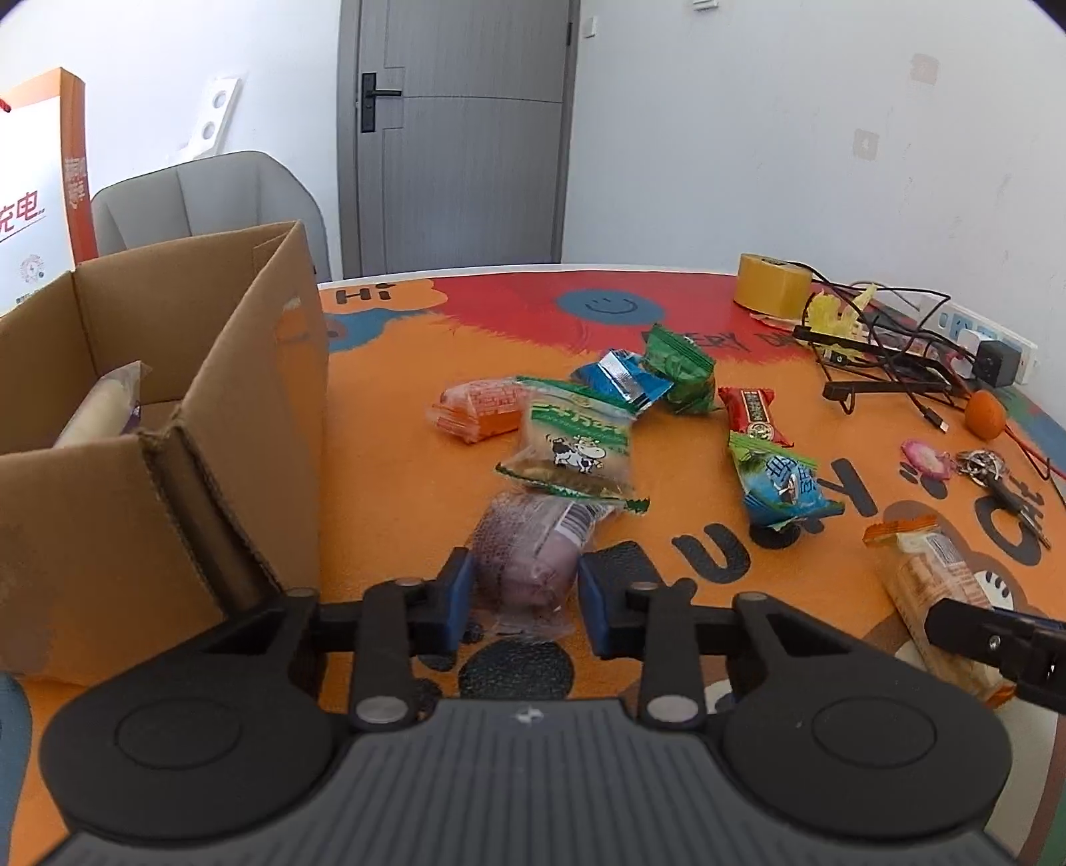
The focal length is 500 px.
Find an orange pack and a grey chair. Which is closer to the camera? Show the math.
Orange pack: at (477, 416), depth ≈ 22.8 cm
Grey chair: at (199, 199), depth ≈ 65.3 cm
Depths: 22.8 < 65.3
Answer: orange pack
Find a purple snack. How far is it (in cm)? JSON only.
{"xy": [533, 556], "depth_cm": 14.1}
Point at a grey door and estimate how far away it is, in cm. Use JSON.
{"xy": [460, 134], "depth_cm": 153.7}
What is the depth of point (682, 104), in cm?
100.7
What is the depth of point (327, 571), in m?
0.169
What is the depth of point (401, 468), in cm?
22.1
